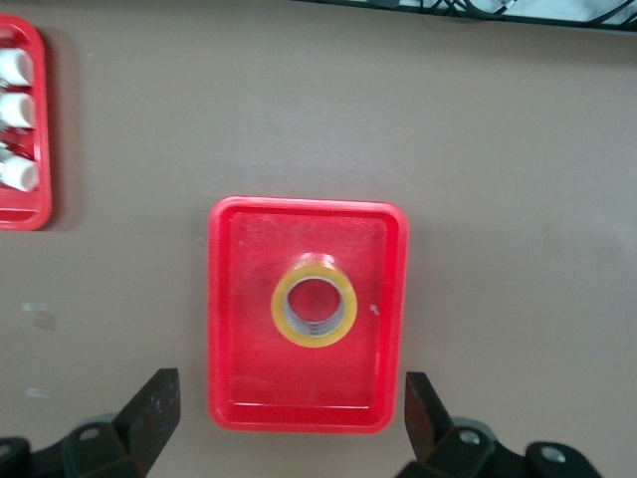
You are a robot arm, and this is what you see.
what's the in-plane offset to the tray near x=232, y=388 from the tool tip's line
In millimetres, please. left: 116 mm, then down: 205 mm
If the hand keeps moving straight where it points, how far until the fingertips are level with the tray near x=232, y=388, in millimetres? 383 mm
